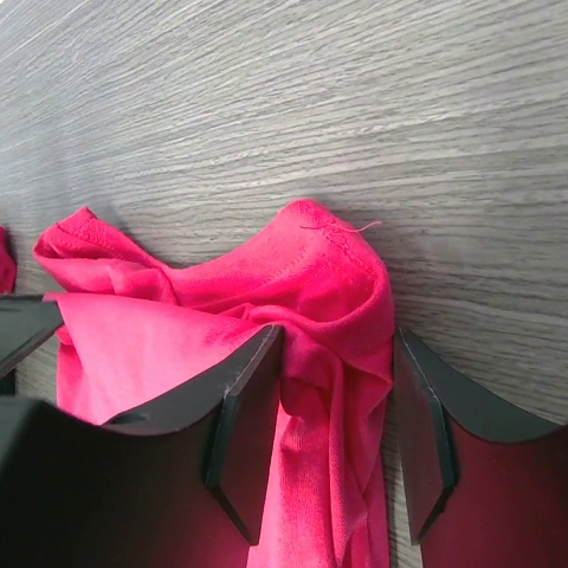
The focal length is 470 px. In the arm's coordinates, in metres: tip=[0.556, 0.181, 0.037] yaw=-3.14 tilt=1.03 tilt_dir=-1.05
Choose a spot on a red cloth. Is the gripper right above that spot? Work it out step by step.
Red cloth: at (154, 324)
Spot straight below the gripper: (335, 339)
Gap right in the picture ≈ -0.084 m
Gap up in the picture ≈ -0.001 m
Picture right, in the arm's axes = (cos(yaw), sin(yaw)) = (cos(-3.14), sin(-3.14)) = (-1.000, -0.002)
Picture up, in the arm's axes = (-sin(yaw), cos(yaw)) = (0.002, -1.000)
Move = gap right × picture right + gap up × picture up = -0.084 × (-1.000, -0.002) + (-0.001) × (0.002, -1.000) = (0.084, 0.001) m
New position = tip + move = (0.556, 0.181) + (0.084, 0.001) = (0.640, 0.182) m
Distance to move = √(0.084² + 0.001²) = 0.084 m
Lined up (within 0.02 m)? 0.084 ≥ 0.02, so no
